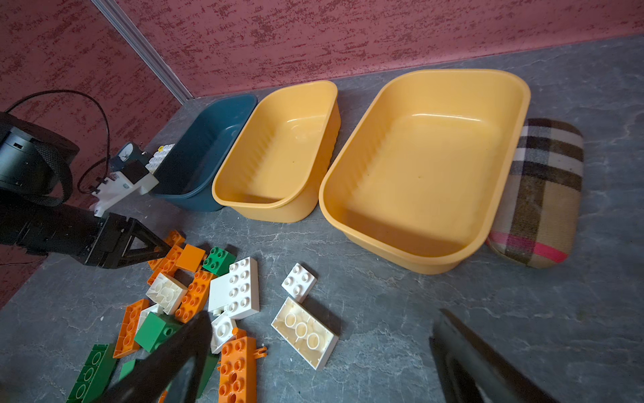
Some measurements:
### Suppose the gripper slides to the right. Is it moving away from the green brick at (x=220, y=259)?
yep

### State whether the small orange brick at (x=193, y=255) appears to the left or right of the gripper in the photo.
left

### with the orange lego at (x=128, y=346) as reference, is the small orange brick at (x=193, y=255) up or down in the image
up

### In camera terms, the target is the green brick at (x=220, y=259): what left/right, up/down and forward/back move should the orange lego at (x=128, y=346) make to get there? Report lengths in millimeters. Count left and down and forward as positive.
(-118, -107, 16)

